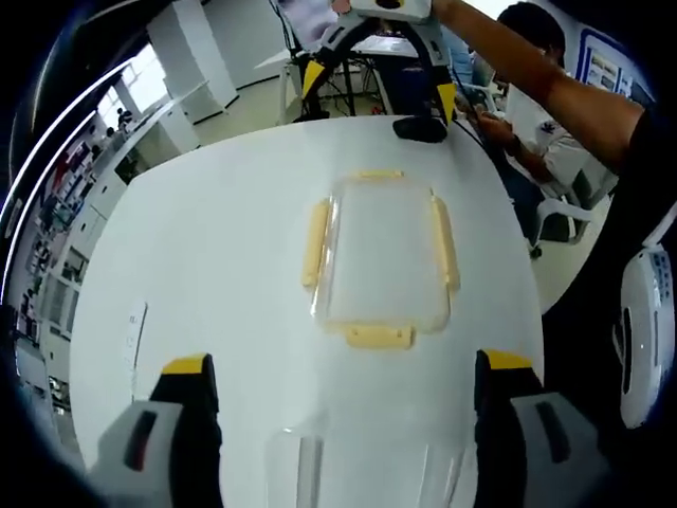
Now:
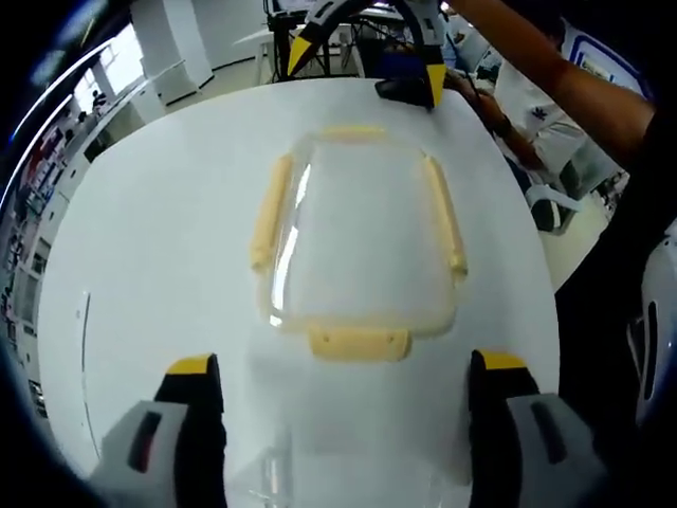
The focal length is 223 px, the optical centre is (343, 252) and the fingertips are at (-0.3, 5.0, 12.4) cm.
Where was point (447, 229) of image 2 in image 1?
[443, 254]
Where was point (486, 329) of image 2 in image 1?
[473, 329]
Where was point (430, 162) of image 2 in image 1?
[434, 202]
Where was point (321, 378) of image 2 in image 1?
[353, 362]
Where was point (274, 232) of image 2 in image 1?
[320, 261]
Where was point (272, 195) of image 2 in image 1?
[315, 232]
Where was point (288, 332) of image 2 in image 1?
[330, 331]
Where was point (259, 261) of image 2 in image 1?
[310, 283]
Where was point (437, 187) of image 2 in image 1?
[438, 222]
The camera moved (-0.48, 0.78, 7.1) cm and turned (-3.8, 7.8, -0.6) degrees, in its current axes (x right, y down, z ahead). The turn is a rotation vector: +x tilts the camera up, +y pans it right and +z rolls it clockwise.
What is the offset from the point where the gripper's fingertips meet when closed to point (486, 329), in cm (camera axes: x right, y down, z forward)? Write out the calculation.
In image 1: (473, 329)
Lens distortion: noticeable, but triangulation still works here
Without the rotation = (473, 329) rotated by (3.8, -7.8, 0.6) degrees = (432, 310)
Shift in x = 432 - 486 = -54 px
Pixels from centre = 432 - 343 = 89 px
Depth = (focal length * move right - pixels from centre * move ahead) / shift = (223 * (-0.48) - 89 * 7.1) / (-54) = (-107.04 - 631.9) / (-54) = -738.94 / (-54) = 13.7 cm
Right of the camera: about 10.8 cm
Down from the camera: about 5.8 cm
Offset = (right, down, depth) - fingertips = (10.8, 5.8, 13.7) - (-0.3, 5.0, 12.4) = (11.1, 0.8, 1.3) cm
Between the fingers? no
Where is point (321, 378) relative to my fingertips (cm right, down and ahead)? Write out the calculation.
In image 1: (353, 362)
Lens distortion: too large to triangulate
Depth by eye: about 13.0 cm
Right of the camera: about -1.5 cm
Down from the camera: about 8.3 cm
Offset = (right, down, depth) - fingertips = (-1.5, 8.3, 13.0) - (-0.3, 5.0, 12.4) = (-1.2, 3.3, 0.6) cm
Between the fingers? no
